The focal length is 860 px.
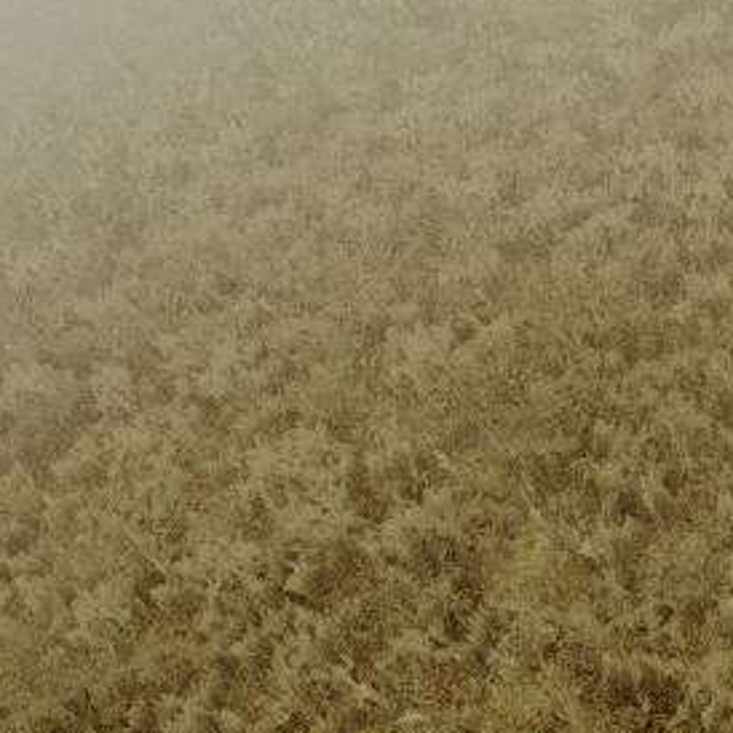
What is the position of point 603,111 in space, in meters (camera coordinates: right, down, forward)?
(2.22, -2.42, 7.75)

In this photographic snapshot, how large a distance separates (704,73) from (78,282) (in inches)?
260

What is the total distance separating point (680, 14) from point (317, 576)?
727 cm

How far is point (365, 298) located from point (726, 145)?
3.23 meters

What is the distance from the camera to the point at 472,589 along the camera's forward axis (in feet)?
16.6

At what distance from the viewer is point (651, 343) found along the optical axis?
564 cm

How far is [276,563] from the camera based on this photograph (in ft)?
17.6

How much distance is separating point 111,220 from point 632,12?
620cm

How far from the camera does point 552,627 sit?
4.19 m

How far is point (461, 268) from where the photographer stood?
6.59 meters

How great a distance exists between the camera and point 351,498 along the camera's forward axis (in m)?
5.84

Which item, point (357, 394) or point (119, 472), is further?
point (119, 472)

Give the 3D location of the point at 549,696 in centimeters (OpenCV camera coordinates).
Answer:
(92, 161, 449)

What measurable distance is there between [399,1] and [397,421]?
7148 mm

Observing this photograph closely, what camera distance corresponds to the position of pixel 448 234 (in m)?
6.70

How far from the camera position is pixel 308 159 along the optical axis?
853cm

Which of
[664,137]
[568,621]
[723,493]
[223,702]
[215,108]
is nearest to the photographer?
[568,621]

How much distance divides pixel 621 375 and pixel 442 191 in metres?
2.64

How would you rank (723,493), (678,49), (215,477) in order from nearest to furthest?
(723,493) → (215,477) → (678,49)

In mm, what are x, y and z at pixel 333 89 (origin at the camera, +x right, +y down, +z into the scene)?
(-390, -3295, 9763)

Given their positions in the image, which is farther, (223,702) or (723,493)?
(223,702)

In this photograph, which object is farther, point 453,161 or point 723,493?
point 453,161

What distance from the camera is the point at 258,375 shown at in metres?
6.53
